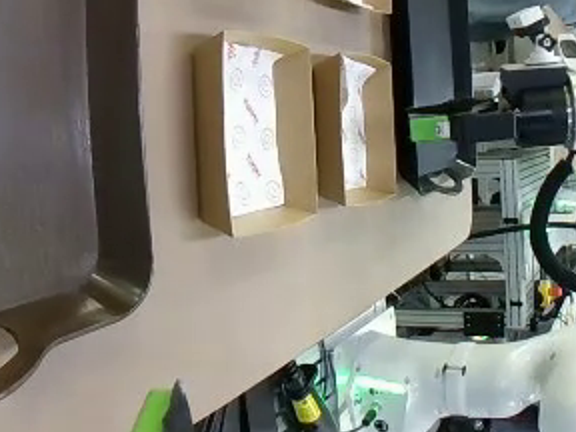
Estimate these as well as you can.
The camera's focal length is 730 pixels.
Prompt: ok so the spot at [359, 115] and the spot at [487, 263], which one is further away from the camera in this shot
Tell me briefly.
Response: It's the spot at [487, 263].

Prompt: Which is nearer to us in this shot, the spot at [539, 387] or the spot at [295, 55]? Tell me briefly.
Response: The spot at [295, 55] is closer to the camera.

Prompt: Find the distance between the spot at [63, 69] and the camera. [m] Tell me briefly.
Response: Roughly 0.391 m from the viewpoint.

Prompt: Give me the depth of the spot at [425, 411]. [m] Tell me briefly.
Response: The camera is 1.039 m from the spot at [425, 411].

